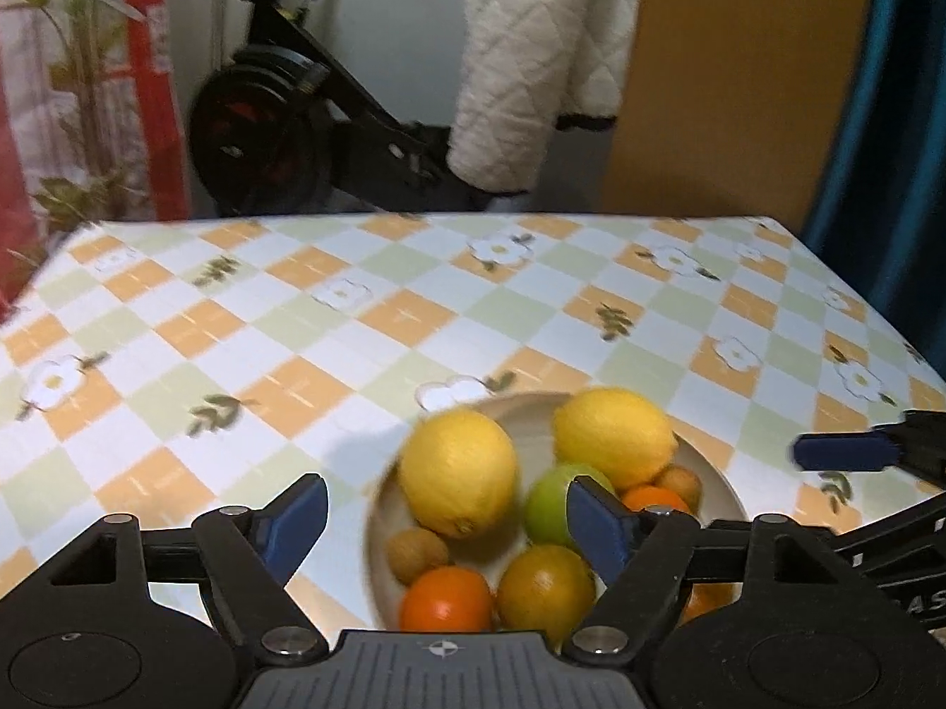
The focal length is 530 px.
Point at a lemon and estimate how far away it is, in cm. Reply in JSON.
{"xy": [459, 474], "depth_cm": 22.4}
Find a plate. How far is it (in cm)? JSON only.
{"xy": [380, 518], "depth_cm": 23.9}
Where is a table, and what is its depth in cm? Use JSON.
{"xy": [246, 335], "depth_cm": 36.7}
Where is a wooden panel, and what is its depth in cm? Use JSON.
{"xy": [740, 60], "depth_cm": 53.2}
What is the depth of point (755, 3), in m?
0.472
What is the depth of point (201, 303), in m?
0.393
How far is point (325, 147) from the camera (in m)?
1.165
